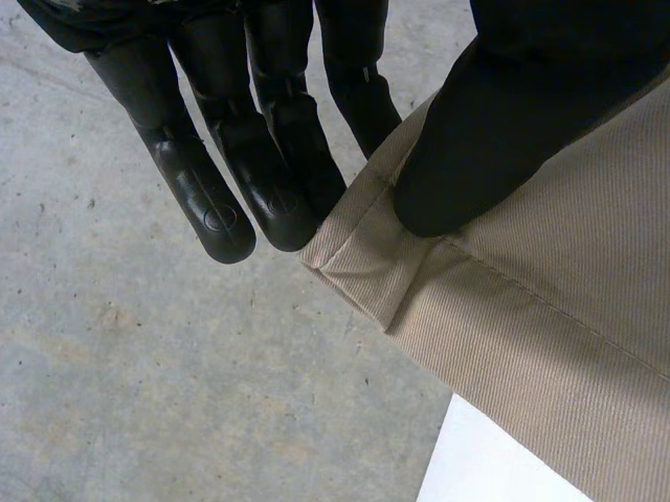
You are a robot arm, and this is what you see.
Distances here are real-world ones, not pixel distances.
distance from point [124, 160] to point [135, 256] is roughly 12.2 centimetres
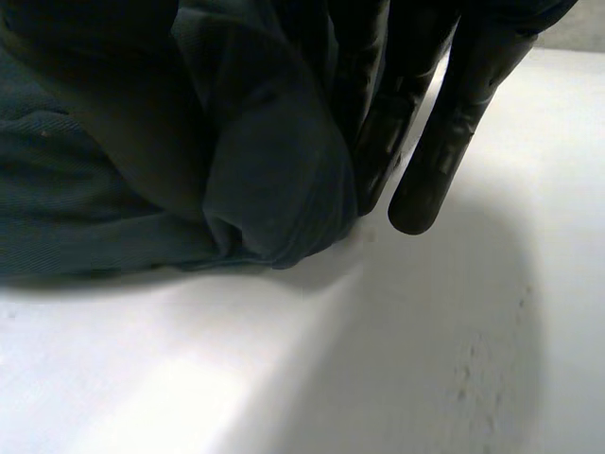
distance from point [515, 386] to point [580, 31] is roughly 55.9 centimetres
